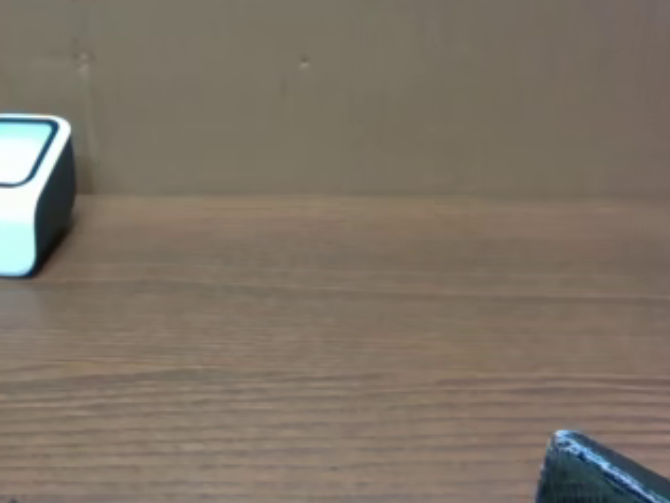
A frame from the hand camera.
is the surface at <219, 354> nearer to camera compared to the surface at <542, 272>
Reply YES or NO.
YES

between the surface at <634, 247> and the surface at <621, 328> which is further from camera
surface at <634, 247>

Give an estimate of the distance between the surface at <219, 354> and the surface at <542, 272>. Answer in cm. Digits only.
24.8

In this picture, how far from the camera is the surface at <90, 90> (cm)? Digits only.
58.5

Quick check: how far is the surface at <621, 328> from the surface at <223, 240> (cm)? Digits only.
28.2

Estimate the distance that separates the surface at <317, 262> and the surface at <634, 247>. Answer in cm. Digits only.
24.4

